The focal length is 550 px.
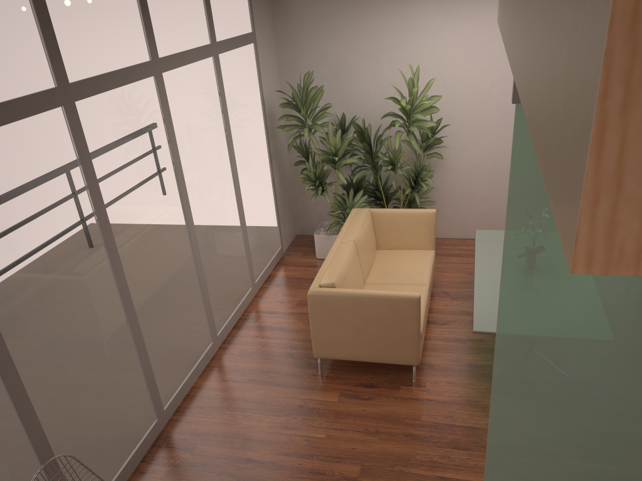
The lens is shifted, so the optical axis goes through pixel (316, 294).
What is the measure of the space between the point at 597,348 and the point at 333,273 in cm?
288

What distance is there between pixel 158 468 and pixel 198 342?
117 cm

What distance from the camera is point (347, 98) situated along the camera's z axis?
20.5ft

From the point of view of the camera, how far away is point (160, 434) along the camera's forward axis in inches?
164

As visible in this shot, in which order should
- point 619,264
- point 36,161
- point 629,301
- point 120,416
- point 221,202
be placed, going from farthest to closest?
point 221,202, point 120,416, point 36,161, point 629,301, point 619,264

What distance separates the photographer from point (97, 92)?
3291 millimetres

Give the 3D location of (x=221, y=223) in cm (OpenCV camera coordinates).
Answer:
(-87, -65, 504)

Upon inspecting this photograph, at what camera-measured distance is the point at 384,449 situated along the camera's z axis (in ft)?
12.6

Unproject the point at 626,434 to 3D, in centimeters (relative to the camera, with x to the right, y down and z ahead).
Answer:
(98, 45, 176)

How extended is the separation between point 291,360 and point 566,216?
4419 mm

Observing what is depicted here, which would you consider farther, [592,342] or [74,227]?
[74,227]

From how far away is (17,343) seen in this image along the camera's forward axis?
2.80 metres

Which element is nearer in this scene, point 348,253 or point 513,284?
point 513,284

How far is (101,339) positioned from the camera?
3454 mm

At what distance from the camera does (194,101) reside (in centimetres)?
444

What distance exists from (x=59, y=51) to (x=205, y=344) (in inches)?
102

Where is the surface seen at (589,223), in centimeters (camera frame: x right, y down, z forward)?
(22, -6, 45)

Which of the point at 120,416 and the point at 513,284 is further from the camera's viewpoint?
the point at 120,416

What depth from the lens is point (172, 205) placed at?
13.8 feet

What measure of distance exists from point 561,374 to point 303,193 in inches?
219

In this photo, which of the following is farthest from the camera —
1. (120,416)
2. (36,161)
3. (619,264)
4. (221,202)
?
(221,202)

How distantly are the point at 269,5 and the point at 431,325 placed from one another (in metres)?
3.85

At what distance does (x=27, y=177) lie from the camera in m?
2.81
